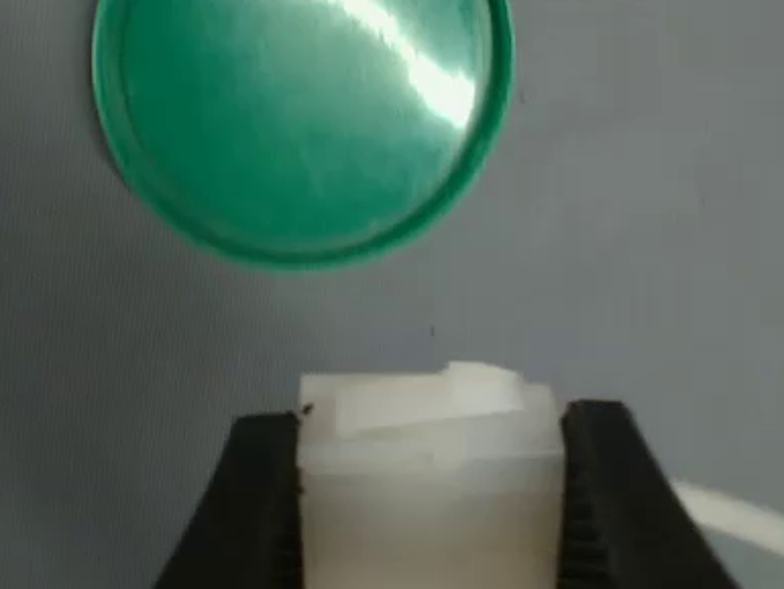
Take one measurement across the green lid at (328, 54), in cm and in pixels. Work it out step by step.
Real size: about 8.7 cm
Opposite edges: (94, 54), (512, 54)
Size in pixels = 512 - 94 = 418 px
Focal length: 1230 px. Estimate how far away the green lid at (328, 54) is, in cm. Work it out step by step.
Distance = focal length * real size / size in pixels = 1230 * 8.7 / 418 = 25.6 cm
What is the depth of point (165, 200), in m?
0.259
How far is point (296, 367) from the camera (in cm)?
27.3
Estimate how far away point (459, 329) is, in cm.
27.6
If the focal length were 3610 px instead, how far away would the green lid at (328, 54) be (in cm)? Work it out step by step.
Distance = focal length * real size / size in pixels = 3610 * 8.7 / 418 = 75.1 cm
